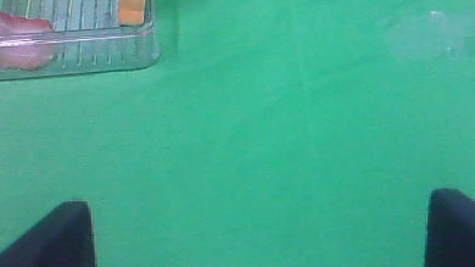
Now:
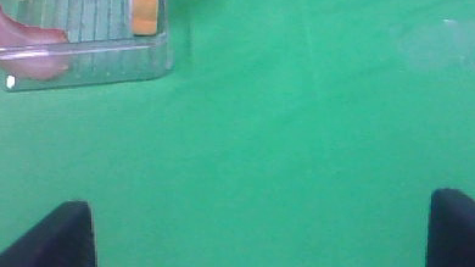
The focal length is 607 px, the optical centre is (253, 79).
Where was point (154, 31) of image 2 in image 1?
[140, 21]
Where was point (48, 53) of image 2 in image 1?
[33, 41]
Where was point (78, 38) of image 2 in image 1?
[64, 27]
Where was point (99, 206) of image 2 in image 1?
[85, 197]
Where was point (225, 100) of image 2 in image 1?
[213, 91]
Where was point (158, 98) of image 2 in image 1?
[146, 89]
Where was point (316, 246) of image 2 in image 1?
[303, 237]
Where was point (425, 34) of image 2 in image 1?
[414, 26]
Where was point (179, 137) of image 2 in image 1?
[166, 127]
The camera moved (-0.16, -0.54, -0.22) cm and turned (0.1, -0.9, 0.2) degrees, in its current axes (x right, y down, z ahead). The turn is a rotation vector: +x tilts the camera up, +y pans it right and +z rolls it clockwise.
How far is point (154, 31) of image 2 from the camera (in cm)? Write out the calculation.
Same point in image 1: (140, 21)
Lens distortion: small
With the camera's turn undone = (140, 21) rotated by (-0.1, 0.9, -0.2) degrees = (150, 23)
Parallax in y = 23 − 31 = -8 px, too small to triangulate
Depth ≈ 47.1 cm
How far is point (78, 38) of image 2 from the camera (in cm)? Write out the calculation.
Same point in image 1: (64, 27)
Lens distortion: small
With the camera's turn undone = (64, 27) rotated by (-0.1, 0.9, -0.2) degrees = (74, 29)
Parallax in y = 29 − 38 = -9 px, too small to triangulate
Depth ≈ 47.6 cm
